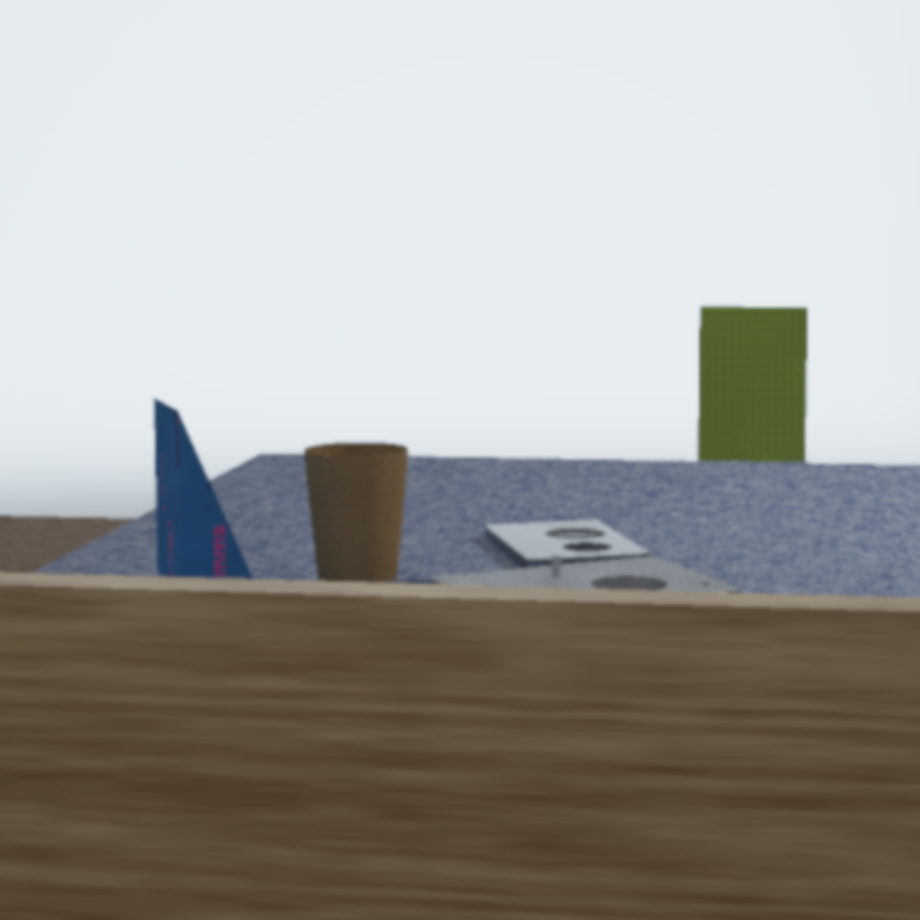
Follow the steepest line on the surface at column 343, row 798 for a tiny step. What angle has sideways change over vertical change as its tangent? roughly 0 deg
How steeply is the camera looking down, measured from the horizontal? roughly 8 deg
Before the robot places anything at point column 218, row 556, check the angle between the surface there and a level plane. roughly 90 deg
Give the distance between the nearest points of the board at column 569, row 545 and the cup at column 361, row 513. roughly 4.5 in
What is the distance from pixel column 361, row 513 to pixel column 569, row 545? roughly 9.0 in
